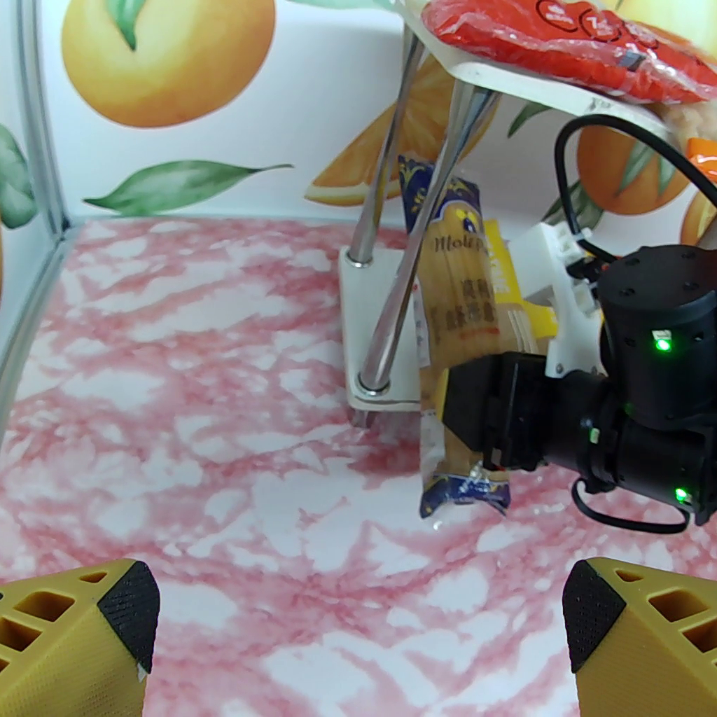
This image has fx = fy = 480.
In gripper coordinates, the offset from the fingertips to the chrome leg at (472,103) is 7 centimeters to the right, 10 centimeters up and 17 centimeters forward.
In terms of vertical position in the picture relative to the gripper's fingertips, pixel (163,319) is further up.
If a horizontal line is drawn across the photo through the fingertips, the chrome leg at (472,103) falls above it.
